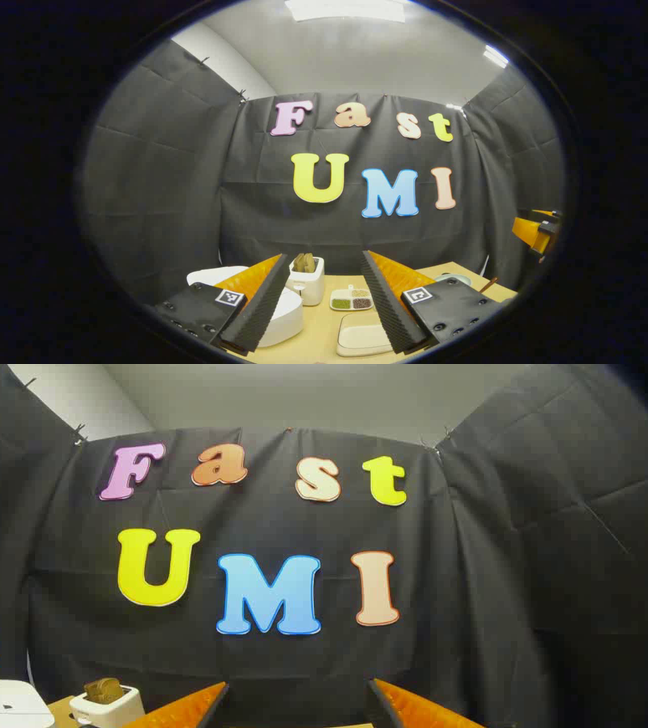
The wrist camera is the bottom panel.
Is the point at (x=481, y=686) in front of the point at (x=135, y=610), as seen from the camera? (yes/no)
Yes.
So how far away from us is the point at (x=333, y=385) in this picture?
200.7 centimetres from the camera.
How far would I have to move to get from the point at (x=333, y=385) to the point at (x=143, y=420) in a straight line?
They're about 198.1 centimetres apart.
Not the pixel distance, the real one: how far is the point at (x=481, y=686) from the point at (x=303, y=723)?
roughly 63.2 centimetres
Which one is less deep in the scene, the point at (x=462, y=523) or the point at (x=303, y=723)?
Going with the point at (x=303, y=723).
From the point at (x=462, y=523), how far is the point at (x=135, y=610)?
Estimated: 133.2 centimetres.
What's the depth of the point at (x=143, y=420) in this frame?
It's roughly 211.6 centimetres from the lens.
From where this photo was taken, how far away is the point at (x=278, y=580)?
It's about 94.2 centimetres away.
